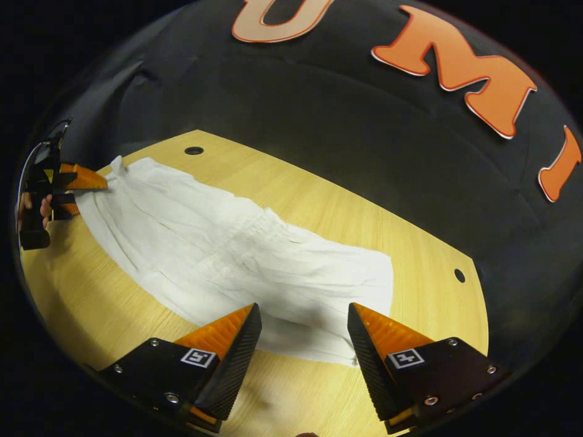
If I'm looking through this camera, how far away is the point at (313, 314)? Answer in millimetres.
About 227 millimetres from the camera.
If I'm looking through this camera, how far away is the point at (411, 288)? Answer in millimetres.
About 321 millimetres from the camera.
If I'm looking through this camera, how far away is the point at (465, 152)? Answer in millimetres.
About 282 millimetres from the camera.
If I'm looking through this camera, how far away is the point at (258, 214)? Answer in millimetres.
About 339 millimetres from the camera.
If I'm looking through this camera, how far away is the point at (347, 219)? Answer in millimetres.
About 427 millimetres from the camera.
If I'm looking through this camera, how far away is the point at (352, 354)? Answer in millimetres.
About 188 millimetres from the camera.
